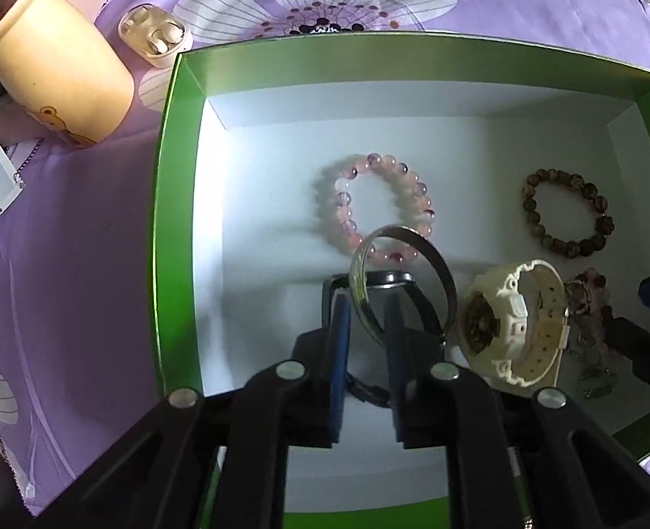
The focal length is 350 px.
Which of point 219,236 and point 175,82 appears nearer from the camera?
point 175,82

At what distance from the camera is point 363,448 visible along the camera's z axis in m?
0.170

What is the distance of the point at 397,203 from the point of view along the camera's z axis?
18.1cm

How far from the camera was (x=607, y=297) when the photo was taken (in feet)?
0.547

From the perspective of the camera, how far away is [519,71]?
134 millimetres

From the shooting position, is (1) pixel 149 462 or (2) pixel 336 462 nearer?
(1) pixel 149 462

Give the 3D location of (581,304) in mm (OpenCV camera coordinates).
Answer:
(151, 30, 167)

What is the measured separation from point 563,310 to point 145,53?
31.2 centimetres

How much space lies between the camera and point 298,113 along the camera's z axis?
0.178 m

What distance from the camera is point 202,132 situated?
0.500 feet

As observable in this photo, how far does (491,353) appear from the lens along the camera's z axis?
13.9 cm

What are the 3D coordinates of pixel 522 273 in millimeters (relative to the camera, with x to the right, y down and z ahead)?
(109, 8, 172)

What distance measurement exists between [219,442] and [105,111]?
209 millimetres

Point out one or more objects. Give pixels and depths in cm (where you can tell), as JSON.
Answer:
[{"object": "white watch", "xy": [512, 321], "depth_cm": 13.3}, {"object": "green box", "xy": [178, 197], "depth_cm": 13.0}, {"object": "silver bangle", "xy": [405, 276]}, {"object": "pink bead bracelet", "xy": [376, 208]}, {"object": "brown bead bracelet", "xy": [569, 214]}]

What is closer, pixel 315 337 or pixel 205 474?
pixel 205 474

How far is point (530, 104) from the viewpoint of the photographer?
0.541 ft

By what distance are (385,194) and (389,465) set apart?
15.1 cm

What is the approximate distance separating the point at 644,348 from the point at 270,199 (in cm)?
20.1
